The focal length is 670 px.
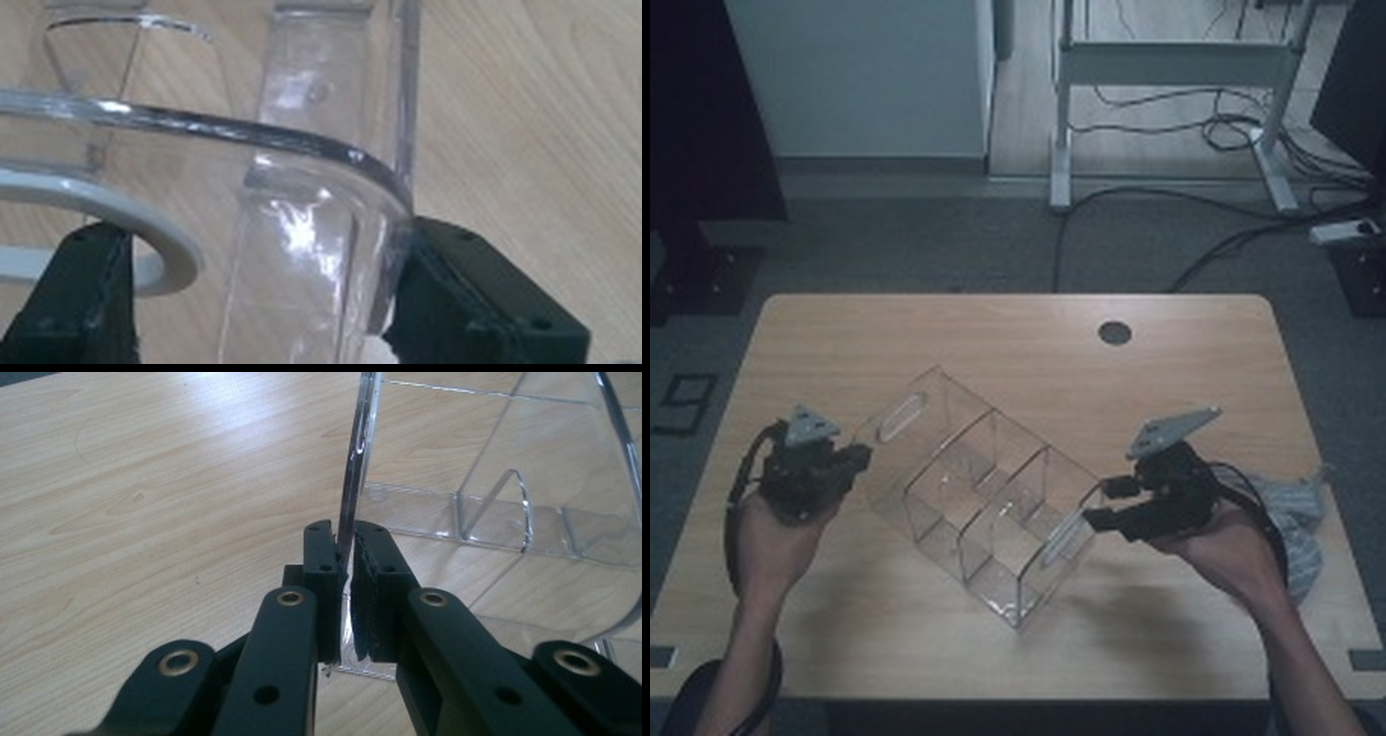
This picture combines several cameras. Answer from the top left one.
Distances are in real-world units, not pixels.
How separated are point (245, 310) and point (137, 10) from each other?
14.7 centimetres

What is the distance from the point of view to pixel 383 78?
0.275 meters

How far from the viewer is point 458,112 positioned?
0.255 meters

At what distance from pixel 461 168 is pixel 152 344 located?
0.121 m

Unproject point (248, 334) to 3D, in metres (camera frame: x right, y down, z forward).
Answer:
(-0.024, 0.049, 0.212)

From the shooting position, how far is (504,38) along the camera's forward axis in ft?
0.893

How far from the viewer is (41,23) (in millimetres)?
285

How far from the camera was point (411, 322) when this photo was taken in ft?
0.308

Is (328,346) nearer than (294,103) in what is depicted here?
Yes

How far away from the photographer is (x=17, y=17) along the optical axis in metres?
0.287

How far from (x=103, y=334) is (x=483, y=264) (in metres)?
0.049

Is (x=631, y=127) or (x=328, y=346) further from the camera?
(x=631, y=127)

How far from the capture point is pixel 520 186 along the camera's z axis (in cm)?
23.9

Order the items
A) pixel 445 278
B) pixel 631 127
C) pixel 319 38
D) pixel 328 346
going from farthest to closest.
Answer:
pixel 319 38 > pixel 631 127 > pixel 328 346 > pixel 445 278

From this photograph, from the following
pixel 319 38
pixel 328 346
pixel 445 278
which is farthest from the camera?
pixel 319 38

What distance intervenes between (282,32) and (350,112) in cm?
4.8

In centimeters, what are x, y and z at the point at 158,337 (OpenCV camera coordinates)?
(-5.2, 5.0, 21.0)

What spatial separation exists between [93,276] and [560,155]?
198mm

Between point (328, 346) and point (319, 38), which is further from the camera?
point (319, 38)

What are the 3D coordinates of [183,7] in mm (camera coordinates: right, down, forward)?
(-60, -75, 289)

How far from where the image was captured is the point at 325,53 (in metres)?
0.280

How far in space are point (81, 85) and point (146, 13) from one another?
0.044 m

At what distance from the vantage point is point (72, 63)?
0.895 feet
